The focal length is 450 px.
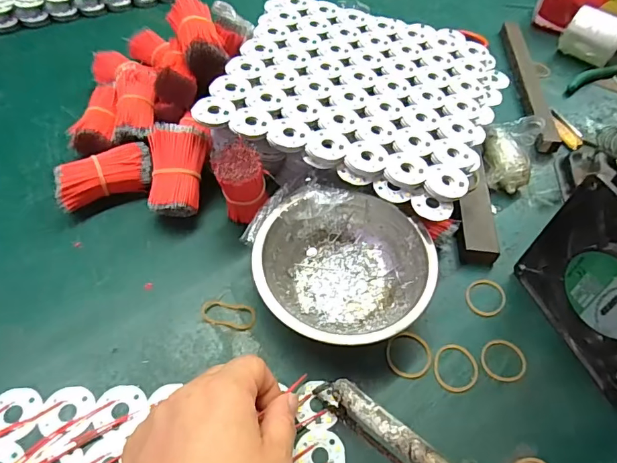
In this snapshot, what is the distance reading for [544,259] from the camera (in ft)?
1.119

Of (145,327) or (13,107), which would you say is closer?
(145,327)

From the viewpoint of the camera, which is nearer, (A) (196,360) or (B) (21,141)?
(A) (196,360)

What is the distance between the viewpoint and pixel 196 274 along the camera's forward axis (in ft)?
1.129

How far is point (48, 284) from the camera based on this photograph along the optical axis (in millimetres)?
329

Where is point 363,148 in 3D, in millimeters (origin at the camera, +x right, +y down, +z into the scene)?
(42, -63, 335)

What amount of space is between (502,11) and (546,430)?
1.894ft

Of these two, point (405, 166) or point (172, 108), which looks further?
point (172, 108)

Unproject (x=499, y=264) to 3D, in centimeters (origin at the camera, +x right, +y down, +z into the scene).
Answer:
(16.3, 2.8, 37.1)

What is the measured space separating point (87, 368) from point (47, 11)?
41.9 cm

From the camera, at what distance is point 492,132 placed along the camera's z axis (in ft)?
1.409

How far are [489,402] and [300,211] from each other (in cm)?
19.1

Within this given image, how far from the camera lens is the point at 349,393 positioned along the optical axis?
0.262 metres

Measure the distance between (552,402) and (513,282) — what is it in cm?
9.5

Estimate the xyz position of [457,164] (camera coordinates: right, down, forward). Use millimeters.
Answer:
(113, -51, 333)

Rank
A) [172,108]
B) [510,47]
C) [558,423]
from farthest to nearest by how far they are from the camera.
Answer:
[510,47] → [172,108] → [558,423]

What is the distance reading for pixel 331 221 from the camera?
364mm

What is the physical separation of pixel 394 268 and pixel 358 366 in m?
0.082

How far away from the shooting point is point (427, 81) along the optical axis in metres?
0.392

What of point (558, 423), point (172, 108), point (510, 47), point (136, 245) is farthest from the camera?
point (510, 47)

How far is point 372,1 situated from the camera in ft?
2.017

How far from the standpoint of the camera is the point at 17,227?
358 mm

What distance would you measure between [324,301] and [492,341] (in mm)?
129
